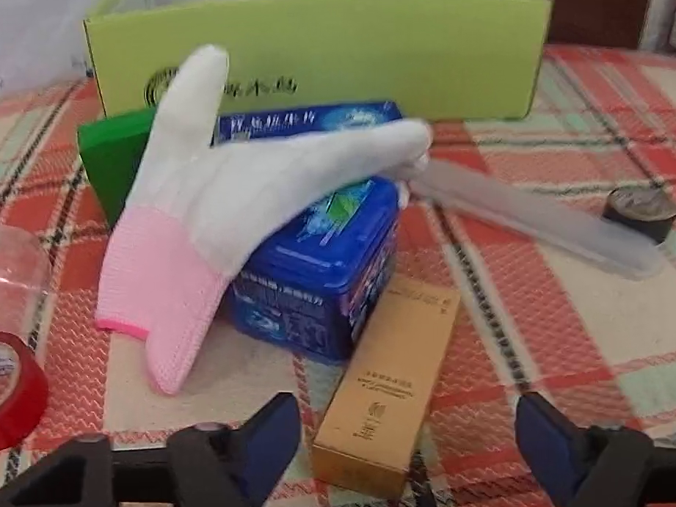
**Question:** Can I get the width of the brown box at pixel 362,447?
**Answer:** 1.1 in

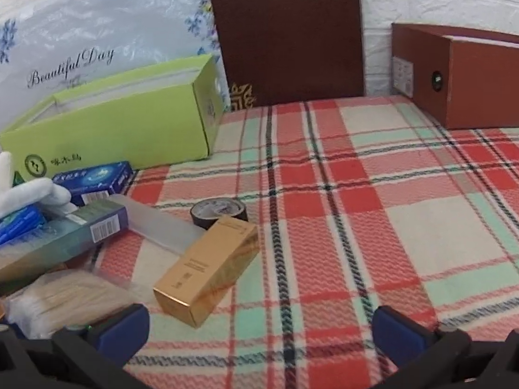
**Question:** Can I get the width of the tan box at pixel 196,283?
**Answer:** 1.5 in

